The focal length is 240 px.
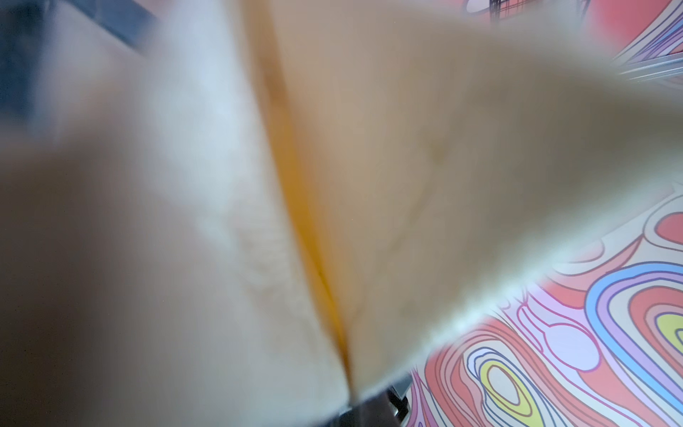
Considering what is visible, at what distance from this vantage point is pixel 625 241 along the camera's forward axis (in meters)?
0.523

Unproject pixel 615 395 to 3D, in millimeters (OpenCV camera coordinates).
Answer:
(565, 361, 495)

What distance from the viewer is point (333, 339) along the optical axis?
85 mm

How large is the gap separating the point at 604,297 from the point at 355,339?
28.86 inches

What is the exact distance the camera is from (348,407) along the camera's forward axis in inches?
2.94

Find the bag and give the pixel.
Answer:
(388, 148)

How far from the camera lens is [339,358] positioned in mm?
77

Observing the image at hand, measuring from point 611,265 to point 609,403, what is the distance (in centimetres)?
26.8

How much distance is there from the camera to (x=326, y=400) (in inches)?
2.47

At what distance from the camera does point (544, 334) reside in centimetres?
57.1

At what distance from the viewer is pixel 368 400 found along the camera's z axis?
0.066m

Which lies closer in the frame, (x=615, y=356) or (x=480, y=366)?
(x=615, y=356)

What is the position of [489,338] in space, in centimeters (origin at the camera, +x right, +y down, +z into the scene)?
(38.7, 31.8, 63.0)

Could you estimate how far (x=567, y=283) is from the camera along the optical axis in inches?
22.24

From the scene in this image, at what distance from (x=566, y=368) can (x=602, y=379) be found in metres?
0.058

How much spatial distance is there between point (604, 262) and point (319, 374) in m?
0.749
